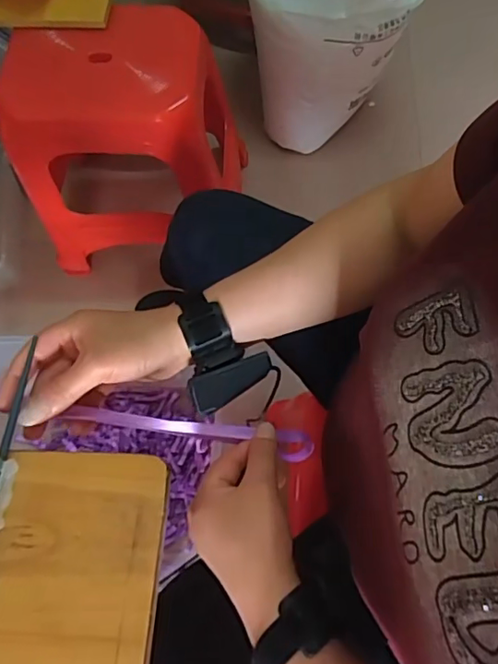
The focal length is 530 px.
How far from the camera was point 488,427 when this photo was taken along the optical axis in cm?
22.8

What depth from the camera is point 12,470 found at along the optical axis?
408 mm

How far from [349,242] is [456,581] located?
0.818 ft

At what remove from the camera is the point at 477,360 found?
0.764ft

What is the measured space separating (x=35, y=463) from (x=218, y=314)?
16.1cm

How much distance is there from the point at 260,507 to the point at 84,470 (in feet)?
0.412

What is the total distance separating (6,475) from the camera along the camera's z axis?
407 millimetres

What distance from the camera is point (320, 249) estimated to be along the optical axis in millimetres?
420

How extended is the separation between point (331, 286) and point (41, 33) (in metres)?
0.726

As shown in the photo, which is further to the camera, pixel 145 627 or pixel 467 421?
pixel 145 627

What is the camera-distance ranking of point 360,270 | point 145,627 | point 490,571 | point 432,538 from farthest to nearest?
point 360,270
point 145,627
point 432,538
point 490,571

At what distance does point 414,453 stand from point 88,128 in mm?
750

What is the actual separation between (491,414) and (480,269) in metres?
0.064

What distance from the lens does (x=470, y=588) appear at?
0.229m

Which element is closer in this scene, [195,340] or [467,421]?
[467,421]

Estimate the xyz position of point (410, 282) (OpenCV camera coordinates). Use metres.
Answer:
(0.090, -0.029, 0.283)

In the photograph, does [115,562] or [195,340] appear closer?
[115,562]

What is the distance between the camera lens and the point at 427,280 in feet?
0.883

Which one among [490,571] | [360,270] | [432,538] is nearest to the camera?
[490,571]

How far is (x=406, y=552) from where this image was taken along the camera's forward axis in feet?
0.872

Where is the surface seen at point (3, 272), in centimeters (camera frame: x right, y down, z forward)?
(-50.5, -13.8, 115.6)

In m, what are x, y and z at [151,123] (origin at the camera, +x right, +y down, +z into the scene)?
(-0.151, -0.331, 0.799)

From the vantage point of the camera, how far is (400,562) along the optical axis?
0.900 feet
